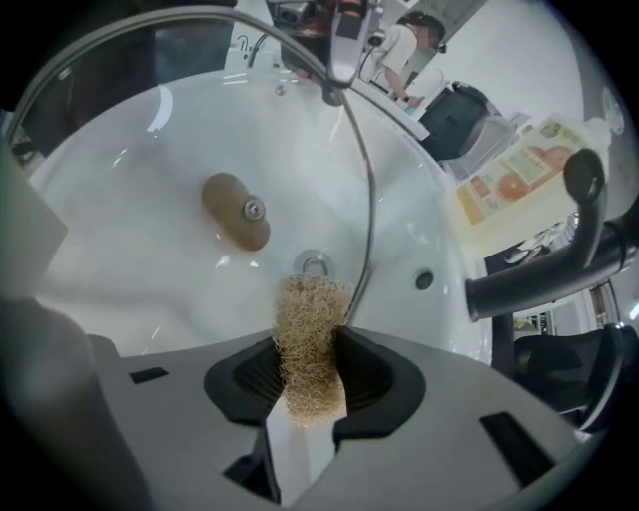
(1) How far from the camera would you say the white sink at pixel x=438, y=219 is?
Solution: around 15.2 cm
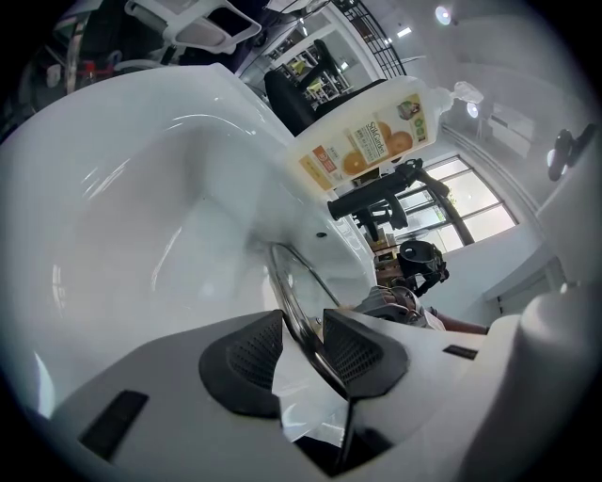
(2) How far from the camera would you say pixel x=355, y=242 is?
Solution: around 37.7 cm
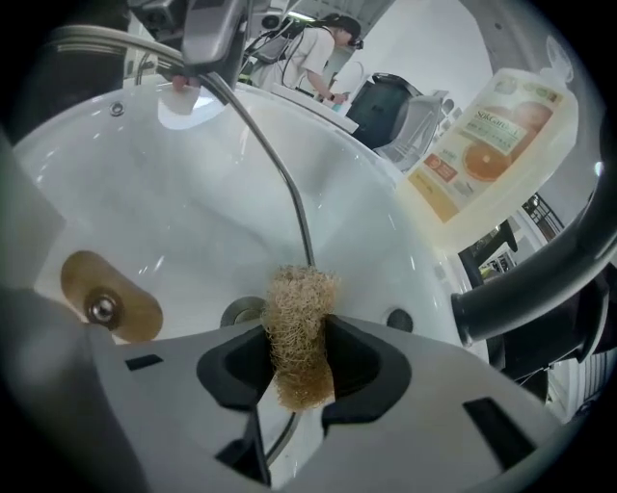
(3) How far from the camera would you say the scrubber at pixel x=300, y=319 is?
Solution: around 8.7 cm
